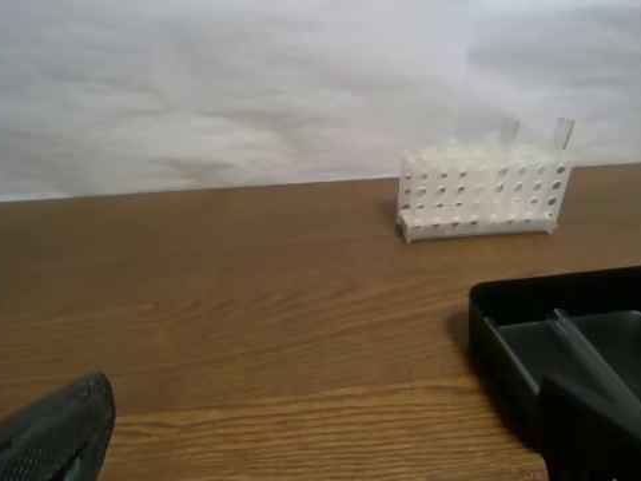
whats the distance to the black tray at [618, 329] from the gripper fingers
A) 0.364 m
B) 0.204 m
A
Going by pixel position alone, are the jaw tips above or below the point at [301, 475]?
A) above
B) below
A
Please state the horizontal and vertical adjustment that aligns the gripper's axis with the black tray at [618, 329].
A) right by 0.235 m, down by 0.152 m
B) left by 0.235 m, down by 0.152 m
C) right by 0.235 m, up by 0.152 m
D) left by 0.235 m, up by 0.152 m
A
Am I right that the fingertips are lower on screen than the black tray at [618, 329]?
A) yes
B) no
A
